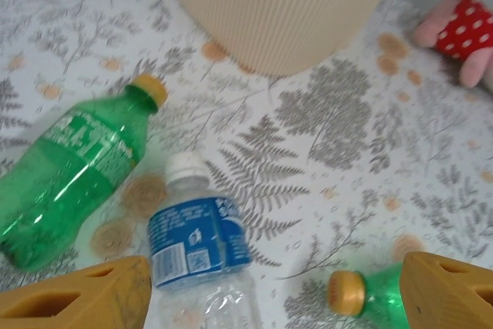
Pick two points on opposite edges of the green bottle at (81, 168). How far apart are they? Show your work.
Physical size: about 5.9 cm
Edge pixels: (43, 133), (111, 195)
Size in pixels = sqrt((111 - 43)^2 + (195 - 133)^2) = 92 px
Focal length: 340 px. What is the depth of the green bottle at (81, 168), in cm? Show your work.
Depth = focal length * physical size / size in pixels = 340 * 5.9 / 92 = 21.8 cm
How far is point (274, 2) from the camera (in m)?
0.280
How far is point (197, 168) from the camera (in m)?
0.246
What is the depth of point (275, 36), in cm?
31.3
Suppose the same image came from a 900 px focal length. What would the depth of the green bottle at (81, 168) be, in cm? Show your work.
Depth = focal length * physical size / size in pixels = 900 * 5.9 / 92 = 57.7 cm
